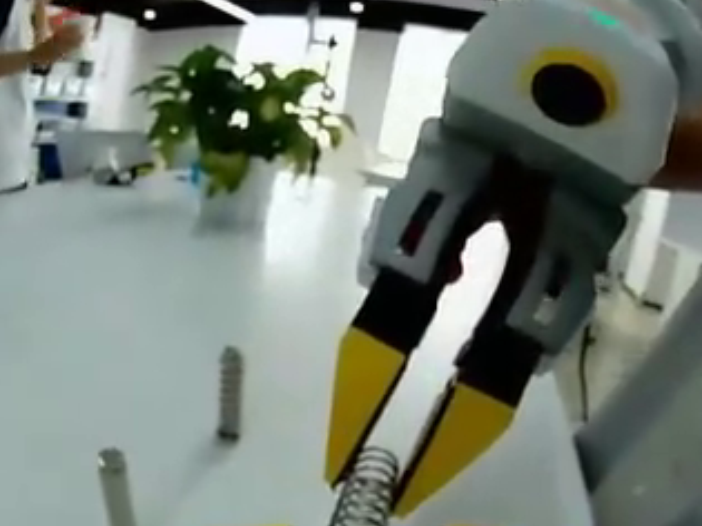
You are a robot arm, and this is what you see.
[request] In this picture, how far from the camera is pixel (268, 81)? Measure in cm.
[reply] It's 77.8cm away.
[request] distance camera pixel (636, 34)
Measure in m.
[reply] About 0.105m from the camera.
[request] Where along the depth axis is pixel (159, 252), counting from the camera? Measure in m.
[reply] Pixel (159, 252) sits about 0.616m away.
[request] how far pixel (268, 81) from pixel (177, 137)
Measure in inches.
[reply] Estimated: 7.9in.
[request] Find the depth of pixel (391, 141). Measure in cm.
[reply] It's roughly 468.3cm from the lens.
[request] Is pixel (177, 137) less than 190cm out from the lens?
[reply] Yep
